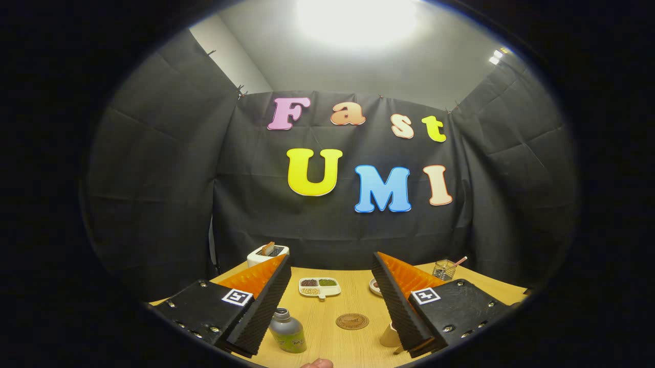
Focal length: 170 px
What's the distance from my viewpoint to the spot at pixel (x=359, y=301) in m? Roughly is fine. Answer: Around 0.44 meters
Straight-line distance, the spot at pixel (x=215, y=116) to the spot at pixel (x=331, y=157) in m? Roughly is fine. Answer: Around 0.85 meters
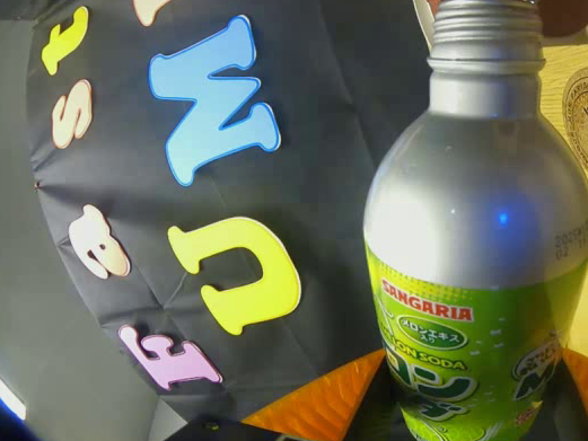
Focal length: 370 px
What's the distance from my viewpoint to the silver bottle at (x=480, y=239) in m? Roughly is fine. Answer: Around 0.07 meters
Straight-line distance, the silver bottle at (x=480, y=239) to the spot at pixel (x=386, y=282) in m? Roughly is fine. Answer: Around 0.03 meters
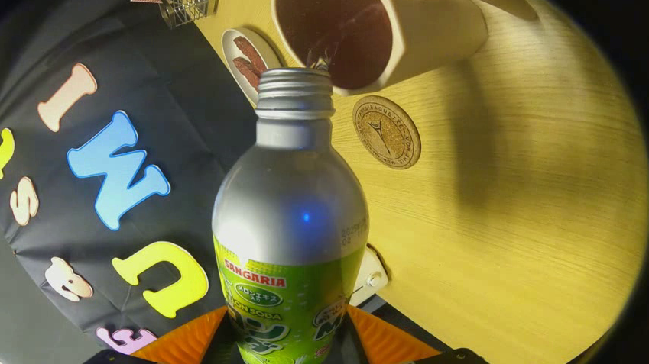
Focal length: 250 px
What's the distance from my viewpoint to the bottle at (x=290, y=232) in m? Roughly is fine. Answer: Around 0.08 meters
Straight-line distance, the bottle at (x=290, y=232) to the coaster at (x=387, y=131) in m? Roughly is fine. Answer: Around 0.22 meters
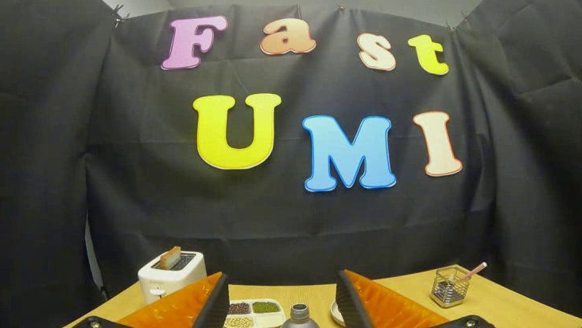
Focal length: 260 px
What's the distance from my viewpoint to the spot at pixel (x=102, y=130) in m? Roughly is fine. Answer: Around 0.84 meters
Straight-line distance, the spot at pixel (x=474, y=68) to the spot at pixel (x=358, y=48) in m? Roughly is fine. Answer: Around 0.64 meters
